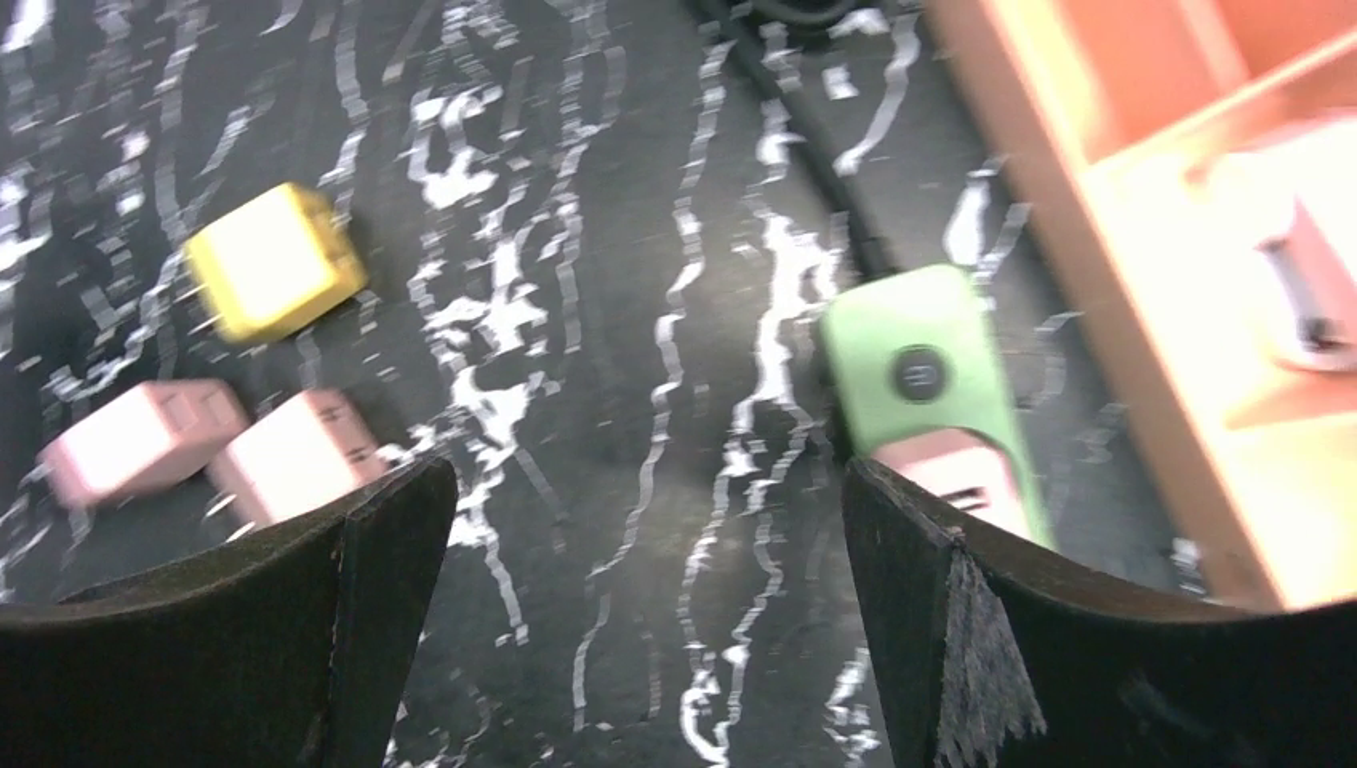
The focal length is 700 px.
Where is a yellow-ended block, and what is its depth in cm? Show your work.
Location: (276, 268)
Edges: (206, 305), (337, 230)
Size in pixels = sqrt((337 - 206)^2 + (305 - 230)^2) = 151 px
Physical size: about 5.1 cm
Depth = focal length * physical size / size in pixels = 700 * 5.1 / 151 = 23.6 cm
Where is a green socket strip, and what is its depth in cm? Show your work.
Location: (906, 340)
Edges: (852, 446), (1011, 399)
Size in pixels = sqrt((1011 - 852)^2 + (446 - 399)^2) = 166 px
Physical size: about 4.8 cm
Depth = focal length * physical size / size in pixels = 700 * 4.8 / 166 = 20.2 cm
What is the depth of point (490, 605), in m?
0.261
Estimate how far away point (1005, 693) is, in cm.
7.6
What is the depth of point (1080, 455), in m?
0.228
